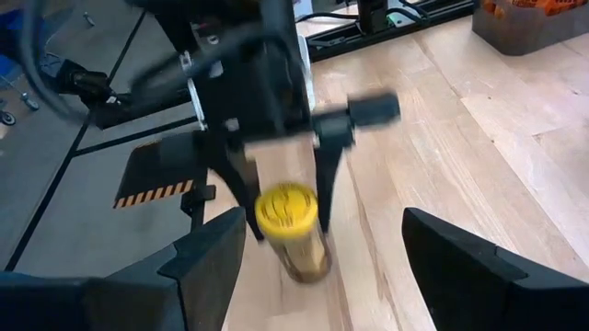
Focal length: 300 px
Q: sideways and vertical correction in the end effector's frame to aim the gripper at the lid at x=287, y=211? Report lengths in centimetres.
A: Shift 1.6cm left and 5.4cm down.
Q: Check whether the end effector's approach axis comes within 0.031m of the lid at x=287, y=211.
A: No
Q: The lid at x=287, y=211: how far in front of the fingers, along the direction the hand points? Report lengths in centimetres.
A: Looks like 10.2cm.
